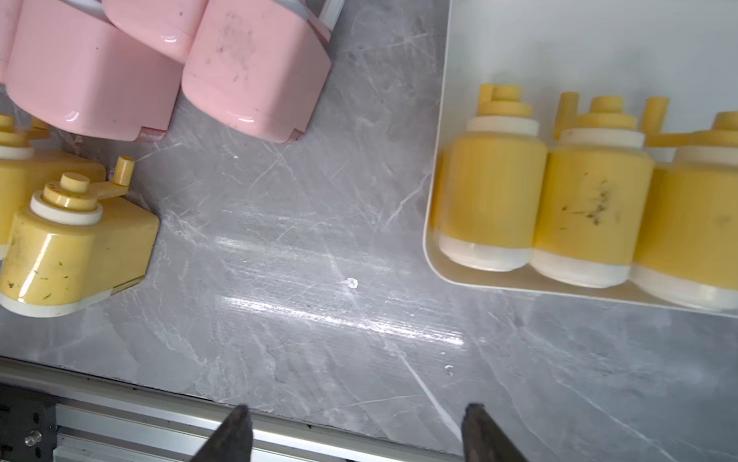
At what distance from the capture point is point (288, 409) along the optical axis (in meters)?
0.29

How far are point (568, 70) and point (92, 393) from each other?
0.47 meters

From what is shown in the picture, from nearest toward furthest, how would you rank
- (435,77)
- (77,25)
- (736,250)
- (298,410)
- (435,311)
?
(736,250) → (77,25) → (435,77) → (435,311) → (298,410)

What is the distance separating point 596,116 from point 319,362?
244 millimetres

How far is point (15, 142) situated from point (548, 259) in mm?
327

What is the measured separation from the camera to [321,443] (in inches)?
11.47

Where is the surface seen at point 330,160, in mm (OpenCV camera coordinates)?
(-29, -50, 253)

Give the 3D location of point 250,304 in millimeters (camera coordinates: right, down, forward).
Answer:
(-100, 57, 277)

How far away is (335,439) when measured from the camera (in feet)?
0.95

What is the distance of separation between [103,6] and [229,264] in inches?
6.75

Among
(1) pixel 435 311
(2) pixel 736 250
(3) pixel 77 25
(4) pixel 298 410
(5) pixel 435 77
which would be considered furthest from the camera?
(4) pixel 298 410

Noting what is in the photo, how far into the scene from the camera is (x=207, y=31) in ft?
0.56

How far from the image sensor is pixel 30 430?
12.14 inches

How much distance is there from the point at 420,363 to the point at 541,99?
0.20 m

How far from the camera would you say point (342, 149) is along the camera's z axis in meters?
0.25

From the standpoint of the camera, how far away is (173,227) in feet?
0.90

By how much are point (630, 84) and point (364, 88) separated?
17.5 centimetres

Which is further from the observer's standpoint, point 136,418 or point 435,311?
point 136,418

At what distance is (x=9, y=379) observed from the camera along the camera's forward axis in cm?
31.1

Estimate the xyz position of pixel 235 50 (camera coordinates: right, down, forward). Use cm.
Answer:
(-6.9, -8.6, 17.0)

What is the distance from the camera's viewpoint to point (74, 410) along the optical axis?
0.31m

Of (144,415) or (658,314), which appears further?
(144,415)
